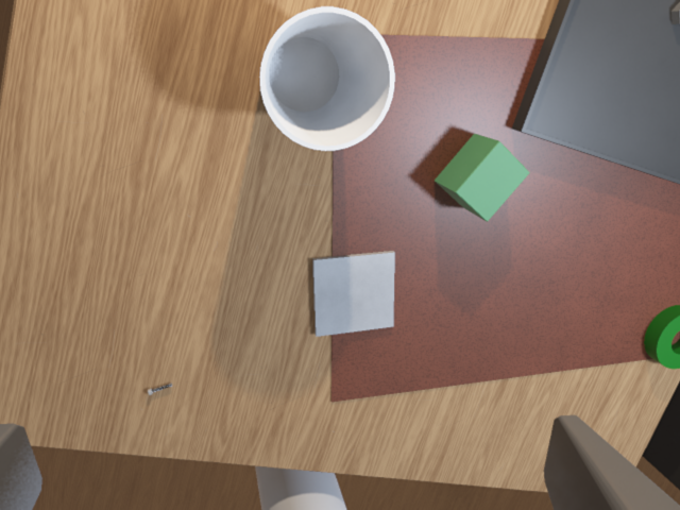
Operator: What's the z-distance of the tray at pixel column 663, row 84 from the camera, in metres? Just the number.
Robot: 0.528
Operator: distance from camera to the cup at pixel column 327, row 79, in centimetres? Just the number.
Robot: 45.5
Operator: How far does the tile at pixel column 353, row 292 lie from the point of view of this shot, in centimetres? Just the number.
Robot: 52.0
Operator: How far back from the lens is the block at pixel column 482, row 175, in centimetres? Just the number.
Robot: 46.8
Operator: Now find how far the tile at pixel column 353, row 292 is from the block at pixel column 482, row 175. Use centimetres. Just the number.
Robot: 15.2
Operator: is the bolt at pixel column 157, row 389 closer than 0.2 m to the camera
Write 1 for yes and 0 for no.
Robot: 0
